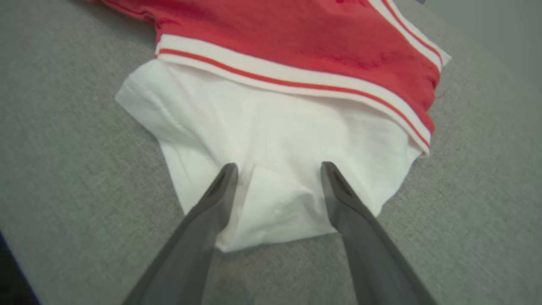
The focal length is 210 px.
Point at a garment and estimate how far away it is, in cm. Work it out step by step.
Location: (283, 86)
Opposite edges: (144, 125), (433, 125)
Span in the image = 433 - 144 = 289 px
Real span ≈ 16.5 cm
Distance from the camera = focal length * real span / span in the image = 210 * 16.5 / 289 = 12.0 cm
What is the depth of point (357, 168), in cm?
11.5
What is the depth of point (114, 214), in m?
0.098
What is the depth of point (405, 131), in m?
0.115
